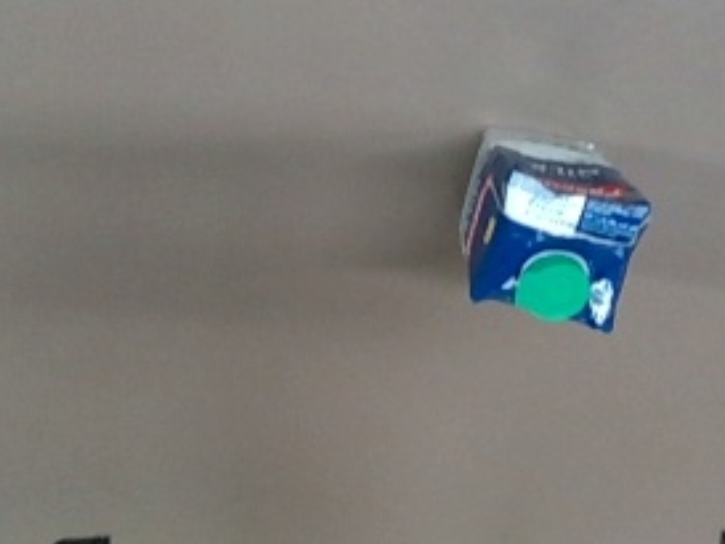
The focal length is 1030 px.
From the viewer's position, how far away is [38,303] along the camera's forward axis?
726 millimetres

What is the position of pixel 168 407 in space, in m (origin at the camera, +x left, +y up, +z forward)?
(0.131, -0.091, 0.737)

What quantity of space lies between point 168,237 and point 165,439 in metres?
0.145

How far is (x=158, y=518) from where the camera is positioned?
2.507 feet

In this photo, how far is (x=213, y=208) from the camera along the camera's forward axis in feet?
2.263

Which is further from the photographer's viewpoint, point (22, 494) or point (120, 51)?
point (22, 494)

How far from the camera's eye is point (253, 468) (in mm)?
743

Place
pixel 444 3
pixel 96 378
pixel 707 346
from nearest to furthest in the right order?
pixel 444 3 → pixel 707 346 → pixel 96 378

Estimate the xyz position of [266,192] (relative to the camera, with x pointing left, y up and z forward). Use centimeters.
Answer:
(6.1, 5.3, 68.2)

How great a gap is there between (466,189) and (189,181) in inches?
7.10

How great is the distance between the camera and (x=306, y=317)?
0.704 metres

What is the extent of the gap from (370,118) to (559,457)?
0.875ft

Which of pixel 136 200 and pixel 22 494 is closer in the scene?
pixel 136 200

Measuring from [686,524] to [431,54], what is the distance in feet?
1.215

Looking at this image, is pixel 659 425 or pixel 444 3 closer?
pixel 444 3

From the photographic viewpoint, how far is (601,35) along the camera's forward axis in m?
0.623

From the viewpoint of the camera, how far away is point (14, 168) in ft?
2.294

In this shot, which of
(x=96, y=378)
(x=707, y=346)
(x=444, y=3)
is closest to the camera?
(x=444, y=3)

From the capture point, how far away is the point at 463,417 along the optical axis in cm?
71.1

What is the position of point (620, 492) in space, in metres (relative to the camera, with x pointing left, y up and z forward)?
(-0.179, -0.152, 0.713)

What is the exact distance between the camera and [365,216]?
67.8cm

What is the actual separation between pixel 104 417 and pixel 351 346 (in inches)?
7.13

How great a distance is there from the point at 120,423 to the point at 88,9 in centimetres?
28.3
